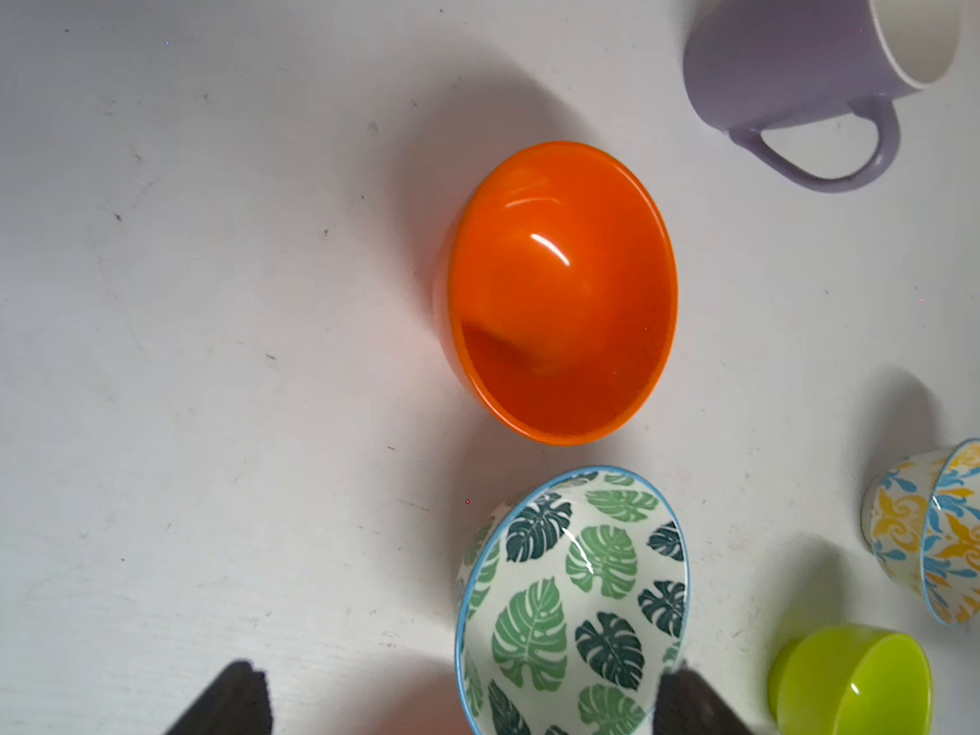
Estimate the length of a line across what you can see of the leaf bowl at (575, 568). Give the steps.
Physical span: about 10.6 cm
Opposite edges: (457, 620), (685, 623)
Span in the image = sqrt((685 - 457)^2 + (623 - 620)^2) = 228 px
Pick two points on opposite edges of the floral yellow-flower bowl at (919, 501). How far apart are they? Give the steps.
Physical span: about 12.0 cm
Opposite edges: (920, 454), (967, 620)
Span in the image = sqrt((967 - 920)^2 + (620 - 454)^2) = 173 px
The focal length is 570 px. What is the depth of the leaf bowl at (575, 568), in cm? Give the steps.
Depth = focal length * physical span / span in the image = 570 * 10.6 / 228 = 26.5 cm
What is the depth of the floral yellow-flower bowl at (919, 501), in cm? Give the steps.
Depth = focal length * physical span / span in the image = 570 * 12.0 / 173 = 39.5 cm
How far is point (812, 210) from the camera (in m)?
0.38
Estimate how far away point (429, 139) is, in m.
0.26
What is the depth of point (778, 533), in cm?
38.1
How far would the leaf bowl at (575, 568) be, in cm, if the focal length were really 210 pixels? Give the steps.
Depth = focal length * physical span / span in the image = 210 * 10.6 / 228 = 9.8 cm
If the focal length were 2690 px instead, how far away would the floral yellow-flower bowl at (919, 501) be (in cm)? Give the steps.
Depth = focal length * physical span / span in the image = 2690 * 12.0 / 173 = 186.6 cm
